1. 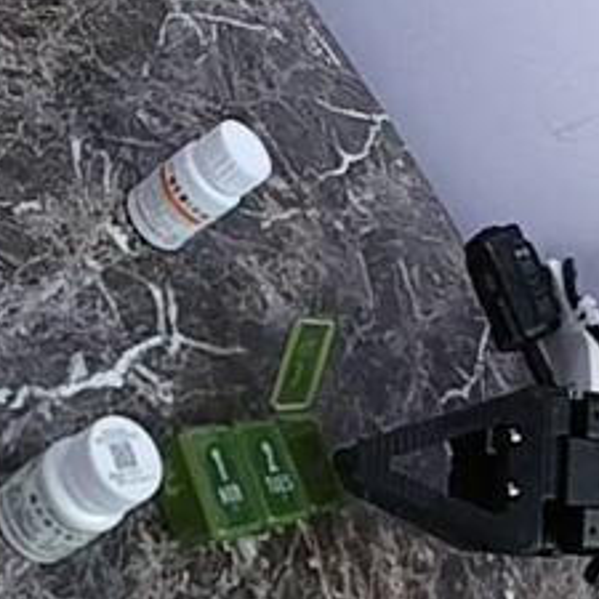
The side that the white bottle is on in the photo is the left.
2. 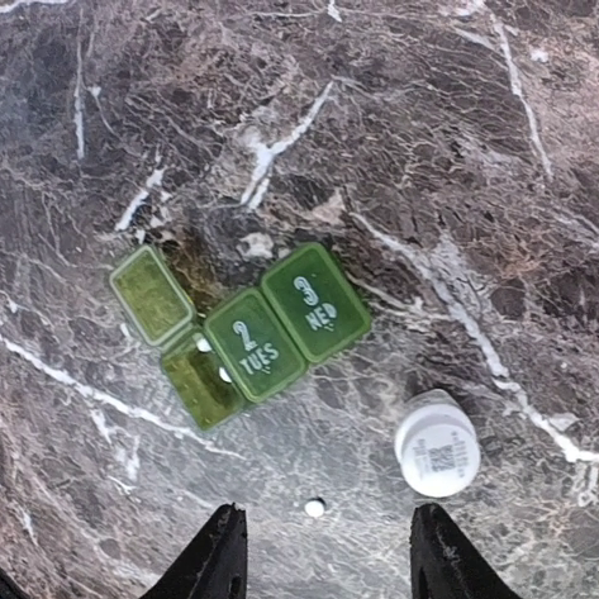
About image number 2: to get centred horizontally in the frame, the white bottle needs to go left.
